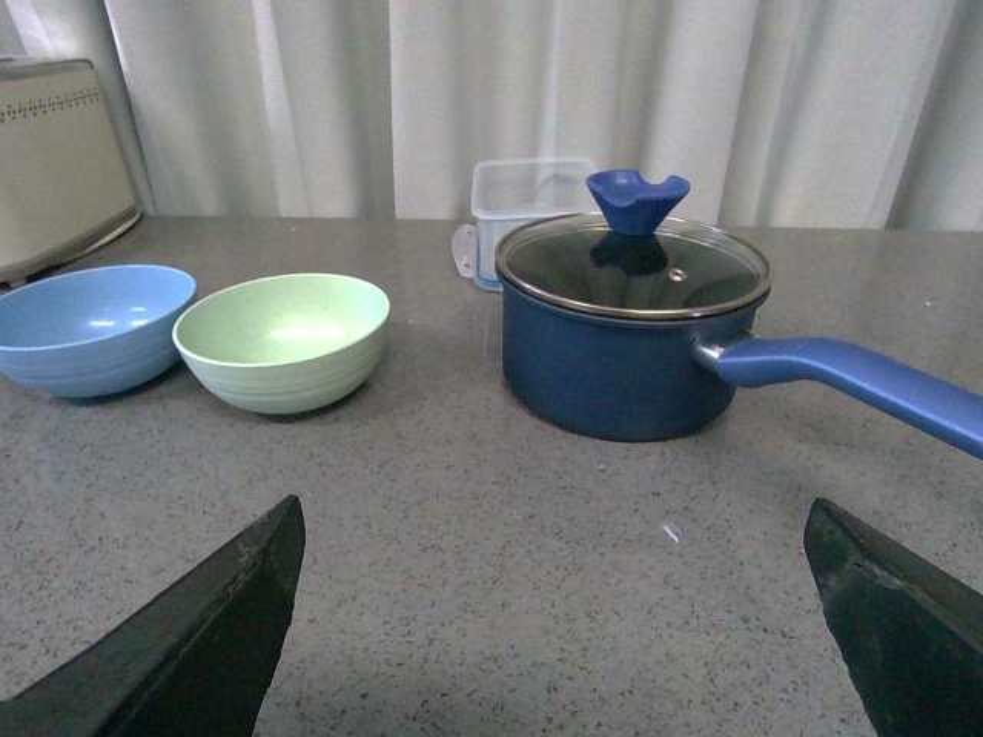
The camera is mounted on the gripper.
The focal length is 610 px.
[request] Is the green bowl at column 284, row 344 less than 900 mm from where the fingers end? Answer yes or no.
[reply] Yes
